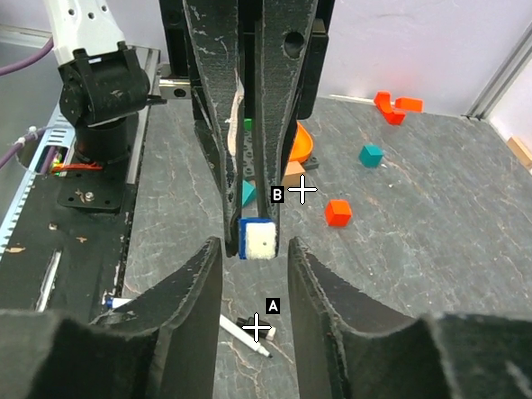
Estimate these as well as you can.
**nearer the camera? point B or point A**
Point A

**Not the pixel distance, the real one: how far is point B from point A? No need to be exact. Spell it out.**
Twenty-three centimetres

